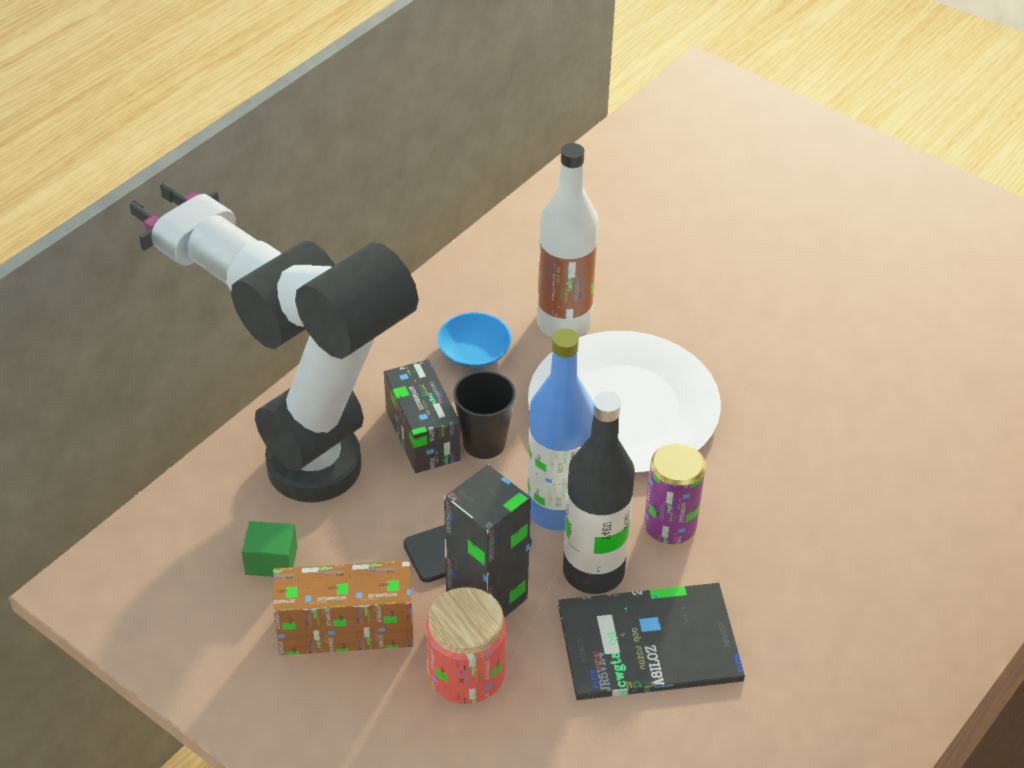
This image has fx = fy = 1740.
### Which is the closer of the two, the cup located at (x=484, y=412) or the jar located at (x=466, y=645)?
jar

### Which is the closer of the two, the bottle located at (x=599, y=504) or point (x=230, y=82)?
bottle located at (x=599, y=504)

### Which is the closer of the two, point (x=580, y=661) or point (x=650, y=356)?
point (x=580, y=661)

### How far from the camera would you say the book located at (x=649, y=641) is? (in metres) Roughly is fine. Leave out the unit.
2.0

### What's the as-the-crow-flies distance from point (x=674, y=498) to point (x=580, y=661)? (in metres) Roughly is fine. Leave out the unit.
0.2

